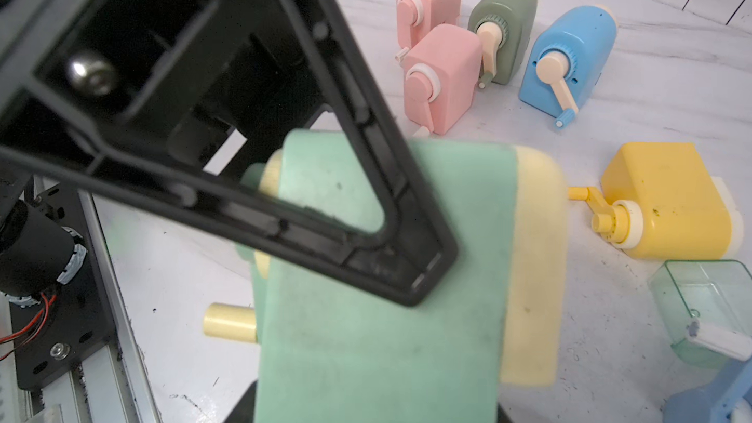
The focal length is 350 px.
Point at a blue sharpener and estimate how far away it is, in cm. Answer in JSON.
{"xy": [571, 51], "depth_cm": 31.4}
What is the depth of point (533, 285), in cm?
7.3
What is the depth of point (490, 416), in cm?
7.0
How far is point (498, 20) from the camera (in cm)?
35.0
